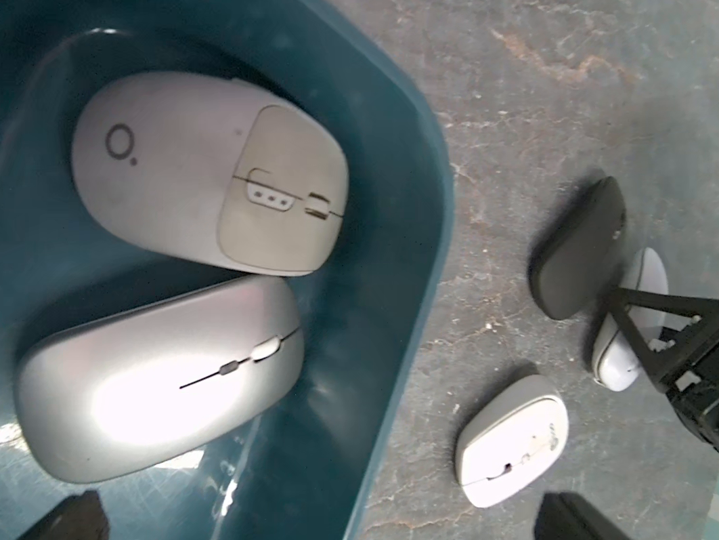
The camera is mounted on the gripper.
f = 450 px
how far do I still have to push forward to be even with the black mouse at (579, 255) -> 21.7 cm or so.
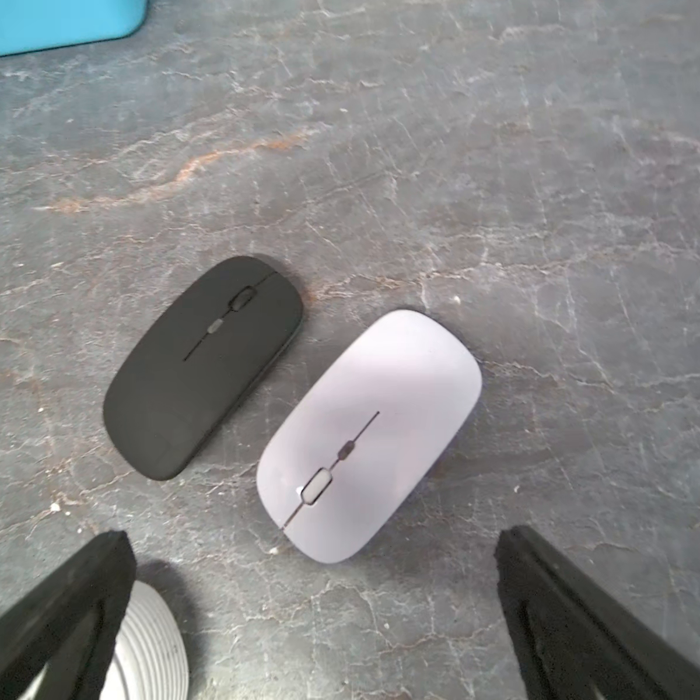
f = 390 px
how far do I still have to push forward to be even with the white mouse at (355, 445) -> 6.4 cm or so.
